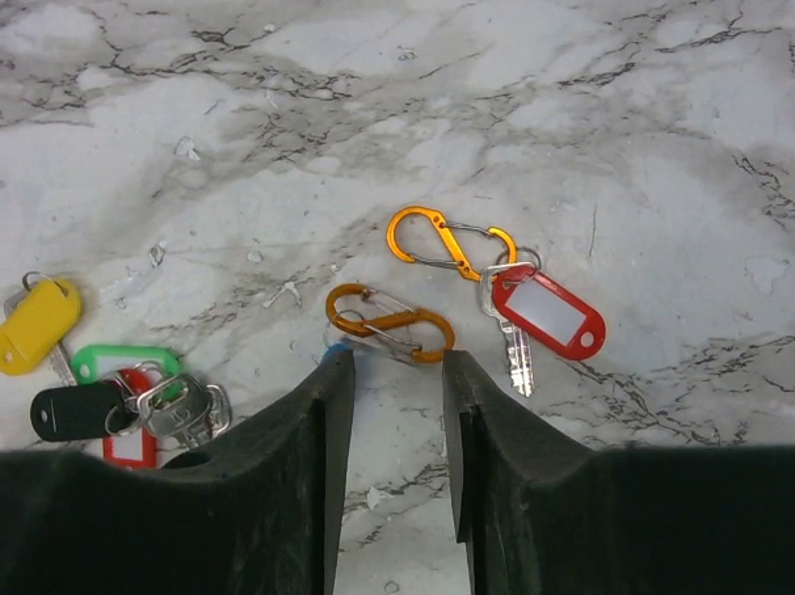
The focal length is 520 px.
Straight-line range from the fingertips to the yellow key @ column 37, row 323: 0.161 metres.
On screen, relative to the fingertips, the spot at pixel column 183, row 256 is higher.
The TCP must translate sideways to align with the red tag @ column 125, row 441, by 0.114 metres left.
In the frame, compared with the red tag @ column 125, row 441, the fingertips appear higher.
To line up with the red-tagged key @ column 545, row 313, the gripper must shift right.
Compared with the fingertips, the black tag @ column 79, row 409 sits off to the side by 0.130 metres left.
